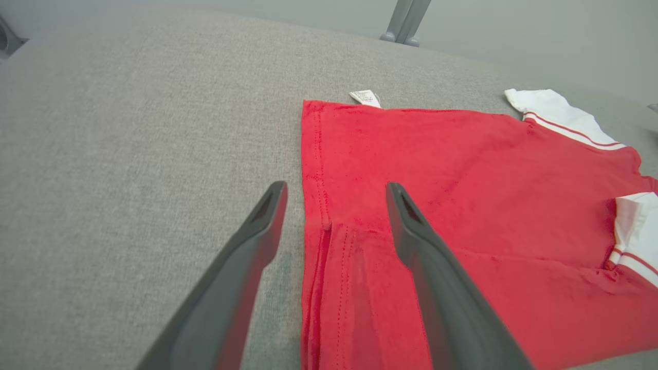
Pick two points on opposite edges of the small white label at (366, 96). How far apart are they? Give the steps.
Physical span ≈ 3.1 cm
Edges: (349, 93), (377, 99)
Apparent span = sqrt((377 - 349)^2 + (99 - 93)^2) = 29 px
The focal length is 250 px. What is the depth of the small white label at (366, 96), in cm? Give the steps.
Distance from the camera = focal length * physical span / apparent span = 250 * 3.1 / 29 = 26.7 cm
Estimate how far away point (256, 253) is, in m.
0.076
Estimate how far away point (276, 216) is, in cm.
9.0
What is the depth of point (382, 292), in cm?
16.9
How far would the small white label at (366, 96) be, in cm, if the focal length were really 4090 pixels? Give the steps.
Distance from the camera = focal length * physical span / apparent span = 4090 * 3.1 / 29 = 437.2 cm
